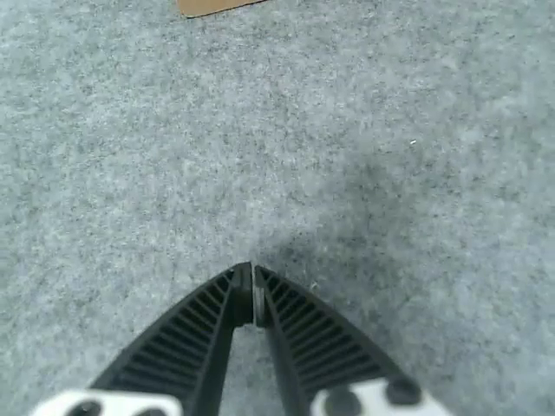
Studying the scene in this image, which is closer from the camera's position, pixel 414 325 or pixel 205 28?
pixel 414 325

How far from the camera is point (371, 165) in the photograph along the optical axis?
0.615ft

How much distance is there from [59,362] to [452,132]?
203mm

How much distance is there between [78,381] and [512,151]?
0.215 meters

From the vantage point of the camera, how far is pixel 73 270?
173 millimetres

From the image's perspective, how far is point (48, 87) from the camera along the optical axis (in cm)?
21.7

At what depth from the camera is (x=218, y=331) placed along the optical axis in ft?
0.323

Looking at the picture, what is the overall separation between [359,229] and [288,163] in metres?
0.047

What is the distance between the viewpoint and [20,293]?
170 millimetres

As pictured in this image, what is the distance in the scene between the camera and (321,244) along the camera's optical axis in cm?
17.3

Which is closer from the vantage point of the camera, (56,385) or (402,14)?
(56,385)

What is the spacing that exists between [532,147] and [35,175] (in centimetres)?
24.1

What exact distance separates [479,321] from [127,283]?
0.480 ft

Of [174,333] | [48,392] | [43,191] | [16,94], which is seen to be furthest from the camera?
[16,94]

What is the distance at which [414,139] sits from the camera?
7.57 inches

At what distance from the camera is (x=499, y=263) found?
16.6 centimetres

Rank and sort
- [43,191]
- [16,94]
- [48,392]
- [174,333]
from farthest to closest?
[16,94] > [43,191] > [48,392] > [174,333]

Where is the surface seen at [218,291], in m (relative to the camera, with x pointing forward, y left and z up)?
(0.116, 0.017, -0.025)

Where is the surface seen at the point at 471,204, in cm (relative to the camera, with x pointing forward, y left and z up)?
(17.7, -8.8, 0.2)

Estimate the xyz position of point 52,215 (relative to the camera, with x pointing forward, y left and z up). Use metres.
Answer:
(0.185, 0.105, -0.004)

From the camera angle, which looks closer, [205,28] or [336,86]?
[336,86]

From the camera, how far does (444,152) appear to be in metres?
0.189

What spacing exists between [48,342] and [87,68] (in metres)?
0.147
